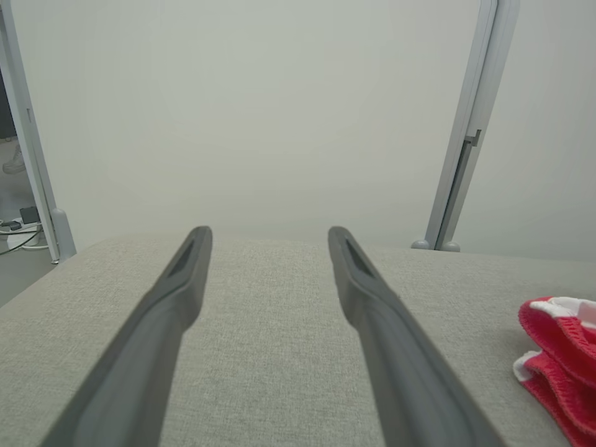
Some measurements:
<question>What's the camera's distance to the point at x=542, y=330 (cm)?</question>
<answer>23.4 cm from the camera.</answer>
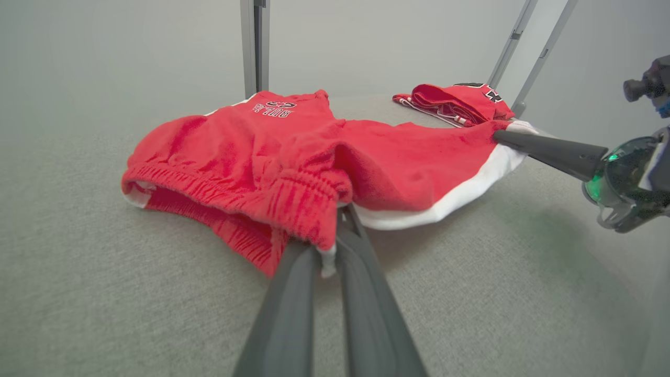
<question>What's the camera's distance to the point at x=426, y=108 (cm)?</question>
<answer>43.8 cm from the camera.</answer>
